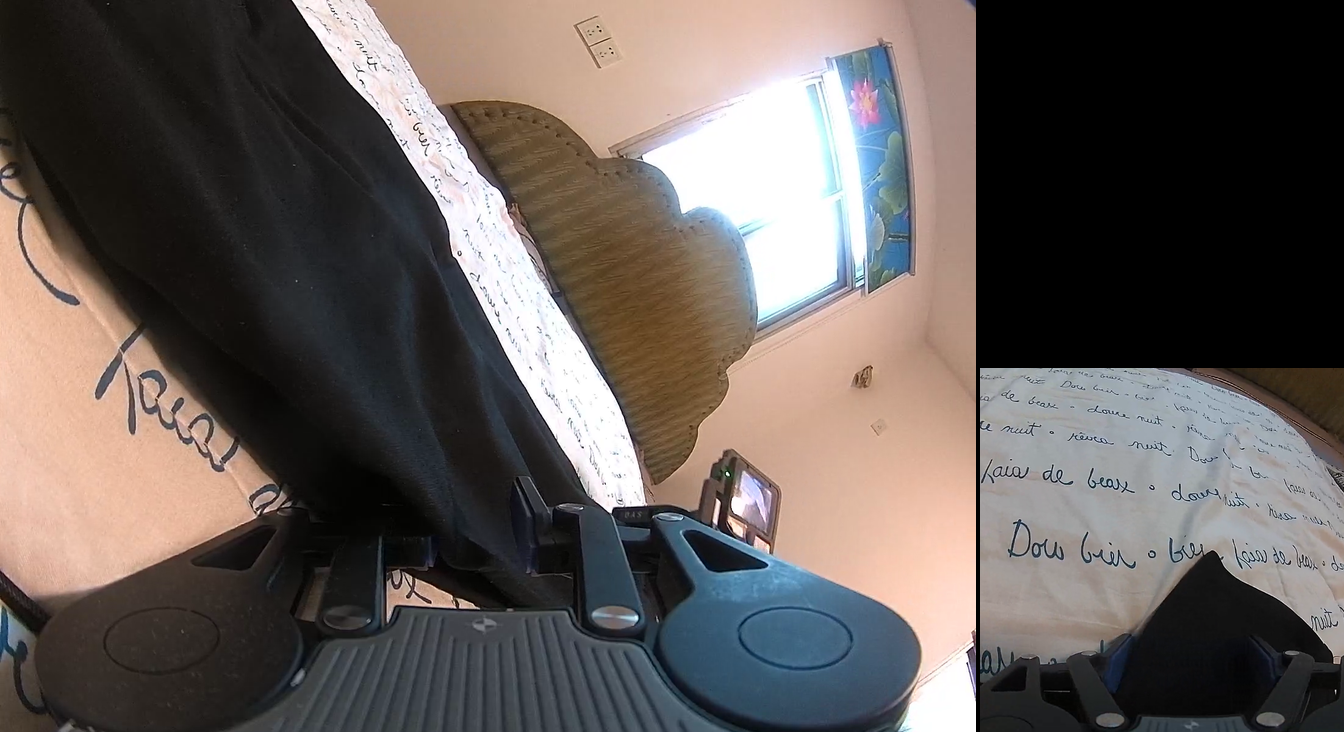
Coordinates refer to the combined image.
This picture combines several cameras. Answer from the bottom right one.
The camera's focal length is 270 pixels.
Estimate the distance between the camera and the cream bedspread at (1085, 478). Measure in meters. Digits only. 0.191
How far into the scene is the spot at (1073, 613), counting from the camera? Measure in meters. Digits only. 0.131
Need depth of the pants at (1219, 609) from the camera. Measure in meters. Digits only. 0.145
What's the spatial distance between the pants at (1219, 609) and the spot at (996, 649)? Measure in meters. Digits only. 0.119
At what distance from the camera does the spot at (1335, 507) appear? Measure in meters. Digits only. 0.400
